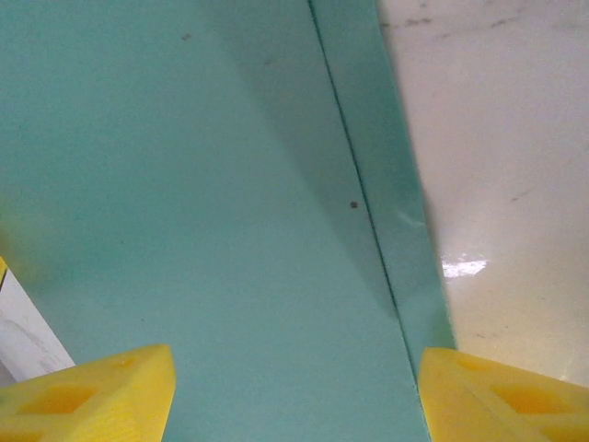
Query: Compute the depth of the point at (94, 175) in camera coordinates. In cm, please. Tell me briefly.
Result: The range from the camera to the point at (94, 175) is 13.9 cm.
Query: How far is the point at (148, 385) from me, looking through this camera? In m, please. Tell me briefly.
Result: Measured from the camera, the point at (148, 385) is 0.080 m away.
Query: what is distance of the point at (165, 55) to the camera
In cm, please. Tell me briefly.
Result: The point at (165, 55) appears at a camera distance of 9.7 cm.
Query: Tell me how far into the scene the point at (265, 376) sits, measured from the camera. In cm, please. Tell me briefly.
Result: The estimated depth of the point at (265, 376) from the camera is 14.3 cm.
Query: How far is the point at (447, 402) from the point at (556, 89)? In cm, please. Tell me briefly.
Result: A string stretched from the point at (447, 402) to the point at (556, 89) would measure 6.4 cm.
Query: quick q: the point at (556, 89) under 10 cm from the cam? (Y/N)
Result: Y
